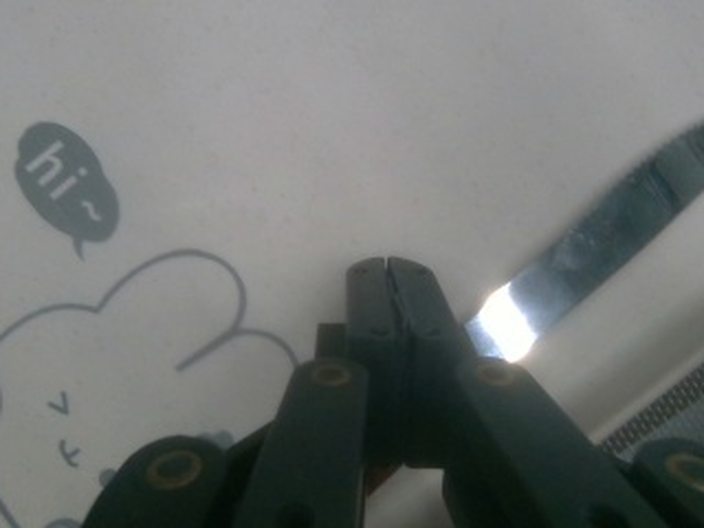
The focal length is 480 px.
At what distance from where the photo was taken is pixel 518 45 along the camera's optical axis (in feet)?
0.411

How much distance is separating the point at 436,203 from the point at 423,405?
5.8 cm

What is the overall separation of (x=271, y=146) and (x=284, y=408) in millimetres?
74

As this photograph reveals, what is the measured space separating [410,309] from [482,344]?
25mm

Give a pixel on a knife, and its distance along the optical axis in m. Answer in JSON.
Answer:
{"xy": [636, 221], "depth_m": 0.123}

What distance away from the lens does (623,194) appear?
12.4cm

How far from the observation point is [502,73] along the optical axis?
0.124m

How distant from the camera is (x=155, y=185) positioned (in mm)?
114

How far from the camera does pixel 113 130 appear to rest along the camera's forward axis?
115mm

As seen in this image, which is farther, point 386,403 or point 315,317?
point 315,317

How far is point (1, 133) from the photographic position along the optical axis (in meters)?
0.112

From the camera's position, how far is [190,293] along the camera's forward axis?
4.45 inches

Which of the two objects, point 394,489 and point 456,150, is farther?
point 456,150

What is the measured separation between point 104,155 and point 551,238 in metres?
0.112

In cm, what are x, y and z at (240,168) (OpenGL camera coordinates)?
(-2.7, 2.3, -11.6)

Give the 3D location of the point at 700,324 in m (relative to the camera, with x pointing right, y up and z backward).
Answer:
(0.073, -0.013, -0.101)

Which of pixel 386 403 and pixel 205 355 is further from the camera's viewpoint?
pixel 205 355

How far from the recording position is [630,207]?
0.123m
